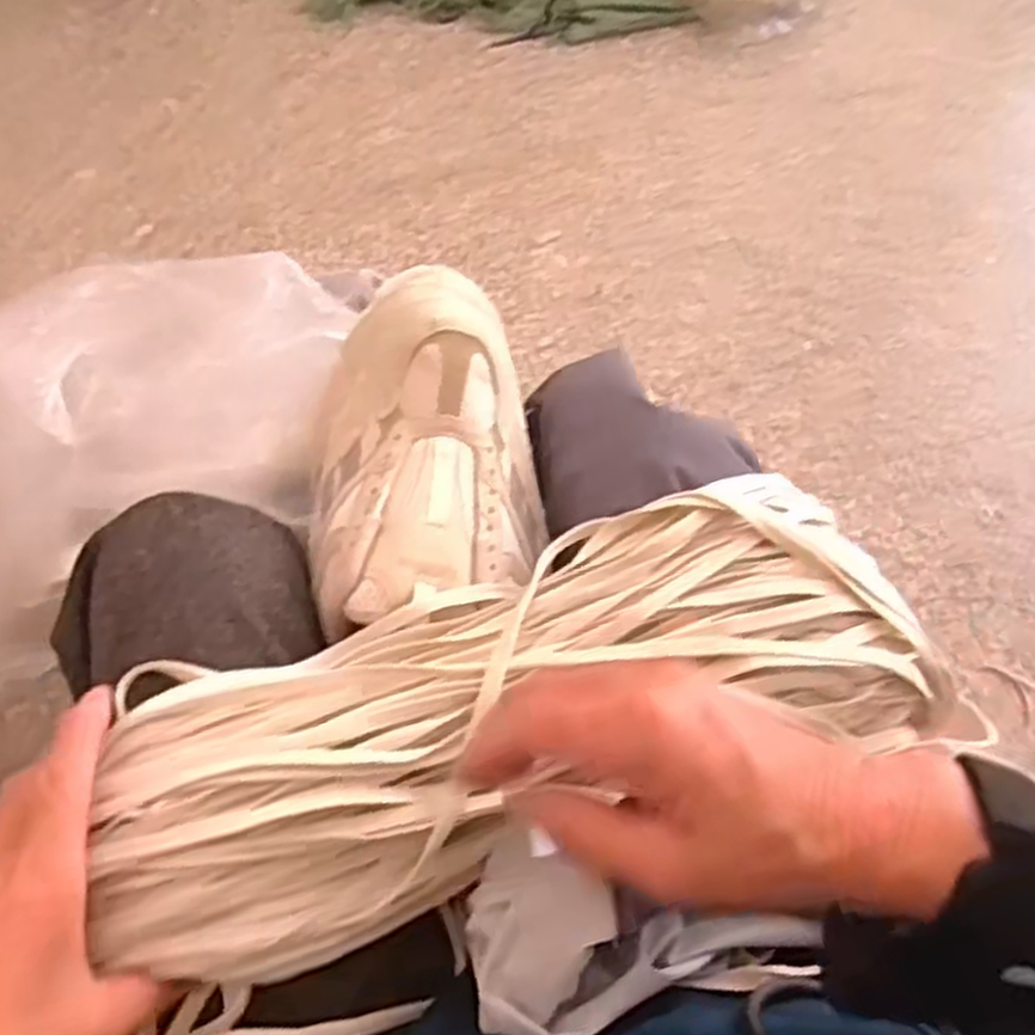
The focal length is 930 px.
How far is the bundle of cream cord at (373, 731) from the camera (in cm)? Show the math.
Edges: (89, 867), (909, 607)
True span ≈ 37.9 cm
Span in pixels = √((909 − 89)² + (867 − 607)²) = 860 px
Depth = focal length × true span ÷ span in pixels = 930 × 37.9 ÷ 860 = 41.0 cm
